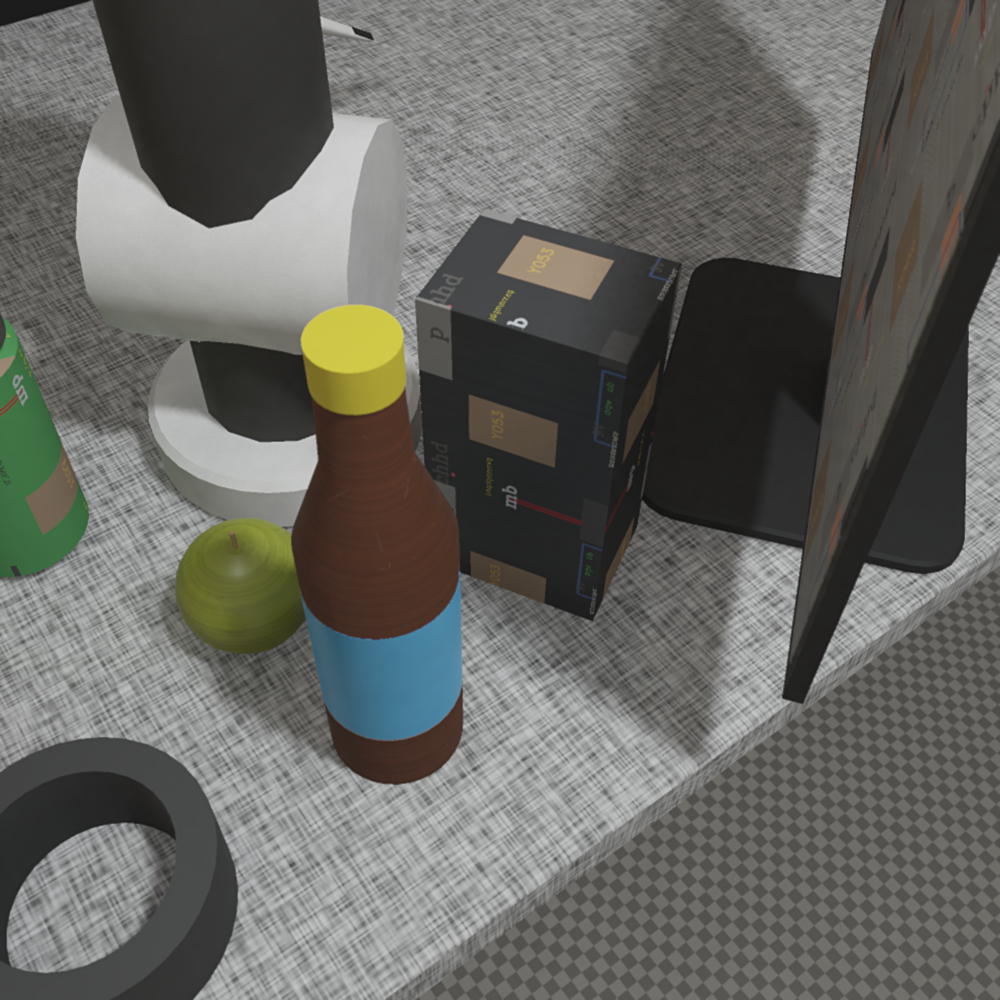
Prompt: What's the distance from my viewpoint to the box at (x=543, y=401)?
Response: 44.5 centimetres.

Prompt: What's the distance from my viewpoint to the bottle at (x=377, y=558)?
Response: 37.1 centimetres.

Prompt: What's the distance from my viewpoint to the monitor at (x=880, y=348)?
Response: 36.3 centimetres.

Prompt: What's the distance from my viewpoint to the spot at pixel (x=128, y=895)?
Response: 45.3 centimetres.

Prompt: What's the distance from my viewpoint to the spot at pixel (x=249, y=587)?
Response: 48.7 centimetres.

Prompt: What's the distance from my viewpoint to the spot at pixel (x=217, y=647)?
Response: 50.5 centimetres.

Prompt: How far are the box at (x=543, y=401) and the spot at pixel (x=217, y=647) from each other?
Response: 19.0 centimetres.

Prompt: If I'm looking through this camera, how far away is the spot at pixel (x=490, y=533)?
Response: 52.4 centimetres.

